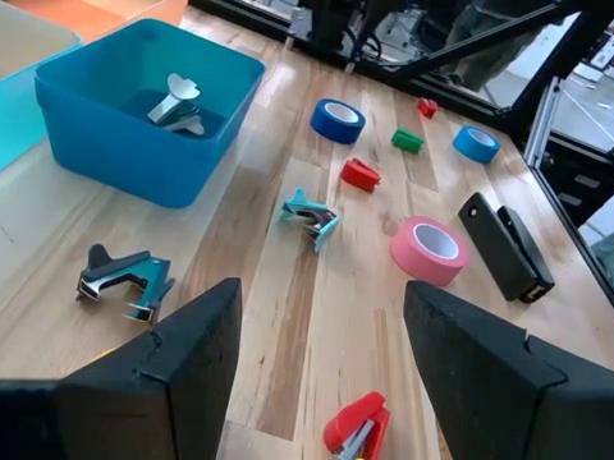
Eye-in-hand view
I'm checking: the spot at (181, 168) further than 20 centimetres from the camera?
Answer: yes
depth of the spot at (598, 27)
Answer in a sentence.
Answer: Measured from the camera, the spot at (598, 27) is 64.6 centimetres away.
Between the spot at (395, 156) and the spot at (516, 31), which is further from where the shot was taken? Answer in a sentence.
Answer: Of the two, the spot at (516, 31) and the spot at (395, 156), the farther is the spot at (516, 31).
